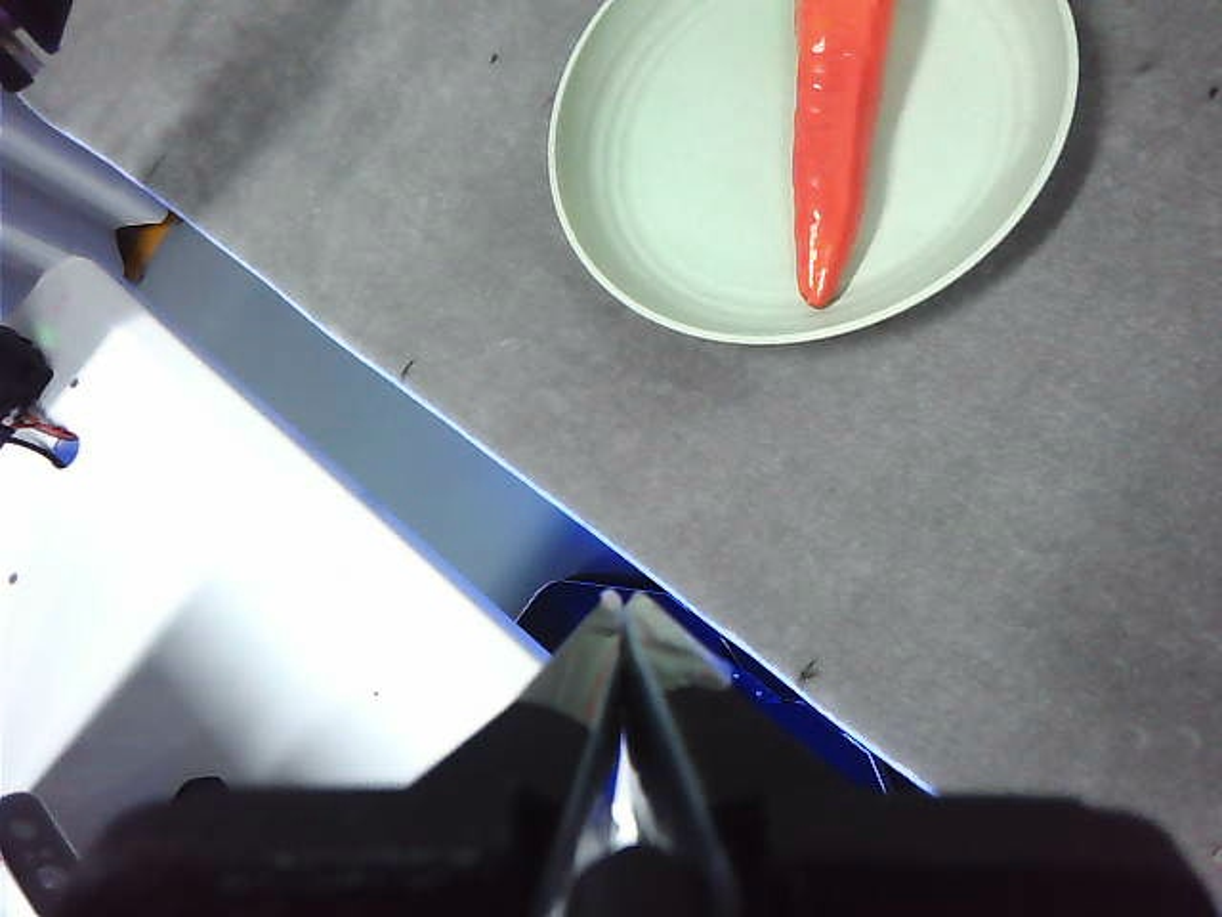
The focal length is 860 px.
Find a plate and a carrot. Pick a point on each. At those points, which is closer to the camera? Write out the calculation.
Plate: at (673, 115), depth ≈ 37.2 cm
Carrot: at (842, 33), depth ≈ 31.5 cm
Depths: 31.5 < 37.2
Answer: carrot
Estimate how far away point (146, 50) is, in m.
0.505
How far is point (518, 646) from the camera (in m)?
0.347
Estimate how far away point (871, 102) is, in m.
0.322
